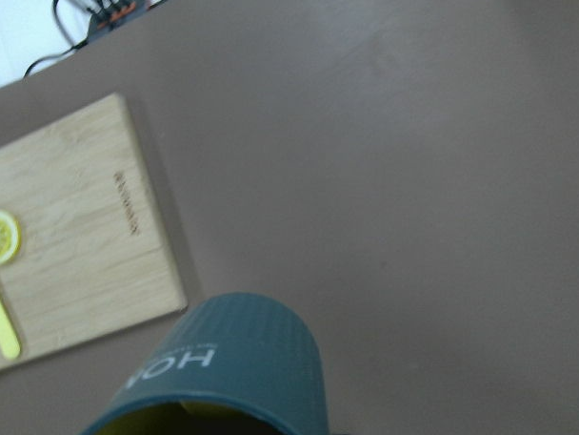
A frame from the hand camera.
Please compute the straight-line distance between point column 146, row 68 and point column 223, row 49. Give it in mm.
90 millimeters.
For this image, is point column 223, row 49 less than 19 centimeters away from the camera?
No.
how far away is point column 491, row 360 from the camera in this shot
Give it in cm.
37.4 centimeters.
